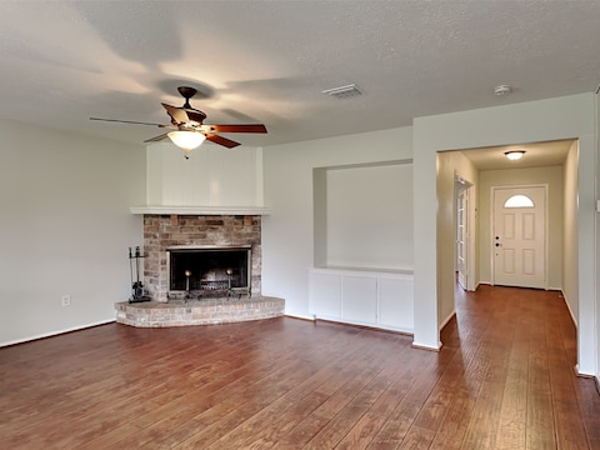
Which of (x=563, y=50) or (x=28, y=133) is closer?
(x=563, y=50)

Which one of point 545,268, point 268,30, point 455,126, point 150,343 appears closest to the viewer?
point 268,30

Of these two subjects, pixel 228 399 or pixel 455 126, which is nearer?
pixel 228 399

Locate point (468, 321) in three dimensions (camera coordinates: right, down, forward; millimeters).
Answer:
(2289, 1313, 4672)

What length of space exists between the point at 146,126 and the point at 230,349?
108 inches

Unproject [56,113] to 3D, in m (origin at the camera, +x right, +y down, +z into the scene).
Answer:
(-2.48, -1.15, 3.98)

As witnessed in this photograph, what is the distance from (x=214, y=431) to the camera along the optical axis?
2.41m

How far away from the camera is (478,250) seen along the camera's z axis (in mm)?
7182

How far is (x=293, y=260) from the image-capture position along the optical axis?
5332 millimetres

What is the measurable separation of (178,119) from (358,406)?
258 cm

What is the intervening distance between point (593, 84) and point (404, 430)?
10.1 ft

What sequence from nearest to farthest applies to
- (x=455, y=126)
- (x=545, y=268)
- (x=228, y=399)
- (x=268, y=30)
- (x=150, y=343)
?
(x=268, y=30)
(x=228, y=399)
(x=455, y=126)
(x=150, y=343)
(x=545, y=268)

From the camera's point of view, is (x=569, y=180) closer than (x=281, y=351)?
No

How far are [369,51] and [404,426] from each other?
2.54 meters

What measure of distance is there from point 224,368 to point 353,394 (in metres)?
1.28

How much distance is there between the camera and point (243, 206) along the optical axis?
18.4 feet

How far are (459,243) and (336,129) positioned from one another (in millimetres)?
4685

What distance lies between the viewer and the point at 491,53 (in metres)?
2.34

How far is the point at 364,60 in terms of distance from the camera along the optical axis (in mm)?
2538

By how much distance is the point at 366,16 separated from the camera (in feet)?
6.56

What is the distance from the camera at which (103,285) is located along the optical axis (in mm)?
5151

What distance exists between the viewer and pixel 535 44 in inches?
86.7

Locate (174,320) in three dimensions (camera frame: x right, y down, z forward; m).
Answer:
(-1.63, 1.26, 4.94)
